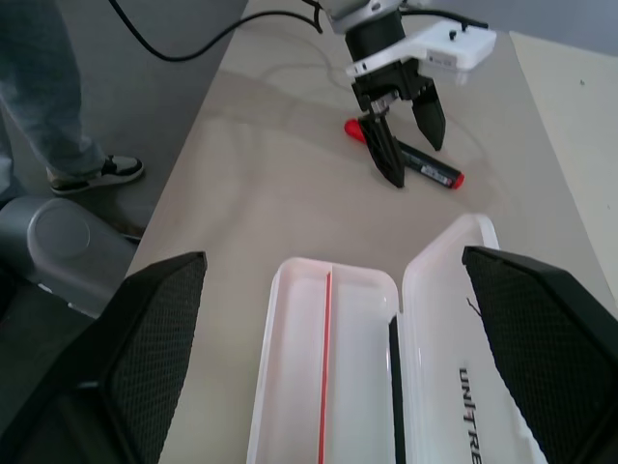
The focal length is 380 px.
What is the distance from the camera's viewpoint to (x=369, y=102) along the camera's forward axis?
32.6 centimetres

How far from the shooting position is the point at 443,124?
36.0cm

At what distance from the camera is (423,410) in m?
0.23

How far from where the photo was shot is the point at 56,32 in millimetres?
741

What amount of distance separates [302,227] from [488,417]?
0.621 feet

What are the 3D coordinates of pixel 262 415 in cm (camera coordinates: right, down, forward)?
(-2.4, 11.2, 23.1)

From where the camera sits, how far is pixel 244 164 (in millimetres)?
345

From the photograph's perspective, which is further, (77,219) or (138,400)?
(77,219)

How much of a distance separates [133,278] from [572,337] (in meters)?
0.08

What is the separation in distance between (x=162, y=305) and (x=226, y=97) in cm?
35.4

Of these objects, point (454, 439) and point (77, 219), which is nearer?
point (454, 439)

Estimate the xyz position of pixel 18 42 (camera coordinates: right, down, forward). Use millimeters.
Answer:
(-525, -352, 704)

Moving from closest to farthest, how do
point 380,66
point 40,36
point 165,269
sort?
point 165,269, point 380,66, point 40,36

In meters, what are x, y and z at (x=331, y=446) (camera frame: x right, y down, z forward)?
(0.019, 0.130, 0.229)

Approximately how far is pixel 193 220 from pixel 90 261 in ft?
0.62

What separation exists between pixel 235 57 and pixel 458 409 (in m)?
0.40

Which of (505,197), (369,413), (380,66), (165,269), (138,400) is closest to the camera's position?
(138,400)

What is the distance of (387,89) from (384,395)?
9.37 inches

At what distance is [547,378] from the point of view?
6.9 centimetres

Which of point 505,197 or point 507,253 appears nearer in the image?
point 507,253

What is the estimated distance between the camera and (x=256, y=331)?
0.26 m

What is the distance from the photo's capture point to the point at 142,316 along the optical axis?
65 mm

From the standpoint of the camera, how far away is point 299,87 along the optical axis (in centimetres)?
41.6
